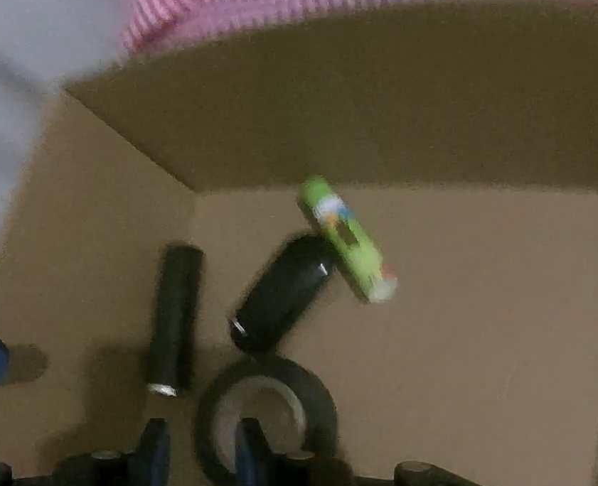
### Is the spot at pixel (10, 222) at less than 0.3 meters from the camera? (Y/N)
Y

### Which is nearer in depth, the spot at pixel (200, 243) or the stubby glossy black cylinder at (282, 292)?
The stubby glossy black cylinder at (282, 292)

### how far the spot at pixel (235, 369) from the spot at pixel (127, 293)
0.077 meters

